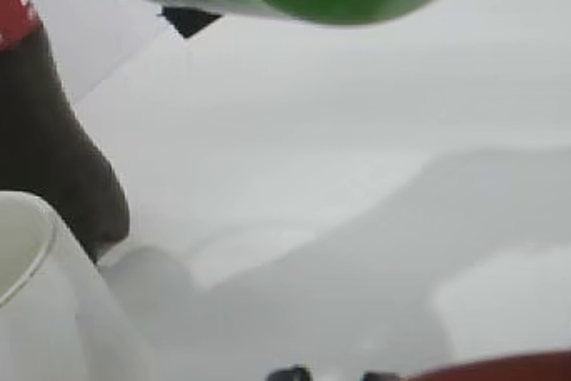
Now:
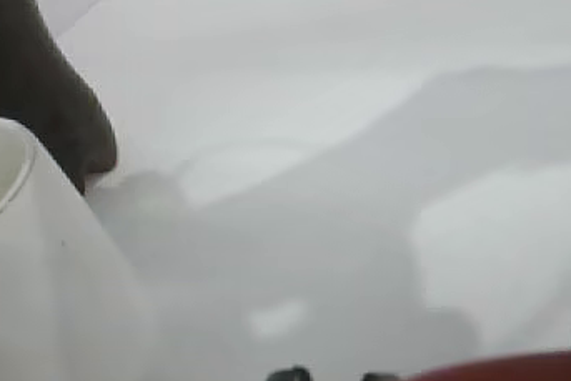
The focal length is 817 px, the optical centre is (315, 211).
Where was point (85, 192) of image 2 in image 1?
[97, 261]
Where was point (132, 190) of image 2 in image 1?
[139, 261]
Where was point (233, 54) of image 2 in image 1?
[246, 128]
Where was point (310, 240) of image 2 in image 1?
[319, 315]
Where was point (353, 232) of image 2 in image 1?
[362, 307]
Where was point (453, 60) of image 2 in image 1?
[460, 140]
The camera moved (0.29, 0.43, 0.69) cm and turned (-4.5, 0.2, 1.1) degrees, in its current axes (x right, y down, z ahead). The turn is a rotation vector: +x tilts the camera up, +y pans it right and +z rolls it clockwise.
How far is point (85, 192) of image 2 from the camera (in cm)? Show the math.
Same point in image 1: (97, 261)
Lens distortion: small
Corrected for the turn = (97, 261) rotated by (4.5, -0.2, -1.1) degrees = (95, 201)
Disparity in x = 95 - 85 = 10 px
Pixels from centre = 95 - 315 = -220 px
Depth = (focal length * move right - pixels from centre * move ahead) / disparity = (817 * 0.29 - (-220) * 0.69) / 10 = (236.93 - (-151.8)) / 10 = 388.73 / 10 = 38.9 cm
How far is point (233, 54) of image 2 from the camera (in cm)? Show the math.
Same point in image 1: (246, 128)
Lens distortion: small
Corrected for the turn = (246, 128) rotated by (4.5, -0.2, -1.1) degrees = (240, 64)
Disparity in y = 64 - 54 = 10 px
Pixels from centre = 64 - 211 = -147 px
Depth = (focal length * move down - pixels from centre * move ahead) / disparity = (817 * 0.43 - (-147) * 0.69) / 10 = (351.31 - (-101.43)) / 10 = 452.74 / 10 = 45.3 cm
